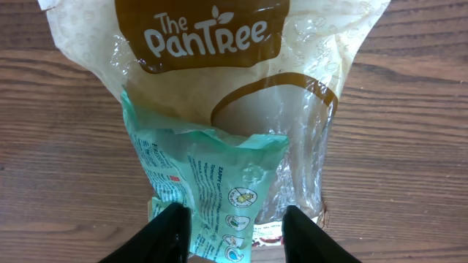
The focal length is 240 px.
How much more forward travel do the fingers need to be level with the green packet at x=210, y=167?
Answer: 1.1 cm more.
